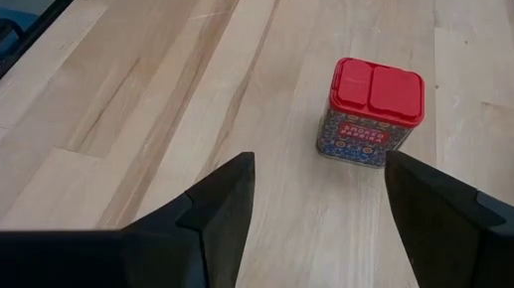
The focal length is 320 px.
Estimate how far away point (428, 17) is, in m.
0.393
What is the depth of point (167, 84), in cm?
31.5
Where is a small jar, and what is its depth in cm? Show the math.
Pixel: (373, 114)
Edge pixels: (328, 104), (416, 125)
Span in pixels = √((416 - 328)² + (125 - 104)²) = 90 px
Physical span ≈ 6.1 cm
Depth = focal length × physical span / span in pixels = 320 × 6.1 / 90 = 21.7 cm
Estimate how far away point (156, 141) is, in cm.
28.2
